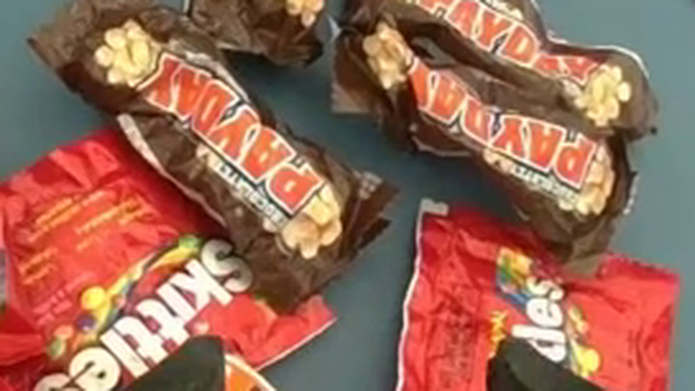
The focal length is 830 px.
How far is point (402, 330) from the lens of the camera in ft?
0.655

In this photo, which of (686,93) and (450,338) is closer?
(450,338)

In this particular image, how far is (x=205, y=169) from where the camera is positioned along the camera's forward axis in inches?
7.37

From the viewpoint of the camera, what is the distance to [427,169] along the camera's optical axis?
0.232m

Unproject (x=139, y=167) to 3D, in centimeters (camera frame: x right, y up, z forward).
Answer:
(-5.0, 0.7, 19.5)

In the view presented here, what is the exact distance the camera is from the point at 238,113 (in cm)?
19.2

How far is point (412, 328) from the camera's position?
0.659 feet

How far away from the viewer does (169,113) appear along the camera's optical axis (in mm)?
192

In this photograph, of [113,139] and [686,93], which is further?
[686,93]

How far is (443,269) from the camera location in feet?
0.695

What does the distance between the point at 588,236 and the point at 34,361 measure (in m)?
0.138

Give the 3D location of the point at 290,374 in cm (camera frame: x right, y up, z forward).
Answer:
(-1.4, -4.2, 19.0)

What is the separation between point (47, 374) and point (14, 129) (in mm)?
66

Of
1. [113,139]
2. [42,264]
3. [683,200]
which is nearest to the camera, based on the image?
[42,264]

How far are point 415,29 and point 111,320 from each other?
0.387ft

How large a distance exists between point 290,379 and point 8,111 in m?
0.096

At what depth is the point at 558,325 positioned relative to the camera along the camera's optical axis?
0.211m

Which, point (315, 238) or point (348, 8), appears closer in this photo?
point (315, 238)

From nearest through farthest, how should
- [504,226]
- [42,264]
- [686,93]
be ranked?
[42,264]
[504,226]
[686,93]

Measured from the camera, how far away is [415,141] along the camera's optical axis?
0.699 ft

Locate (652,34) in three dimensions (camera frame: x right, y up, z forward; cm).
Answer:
(10.3, 5.4, 29.0)

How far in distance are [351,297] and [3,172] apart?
90 millimetres

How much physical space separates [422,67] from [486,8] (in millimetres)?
50
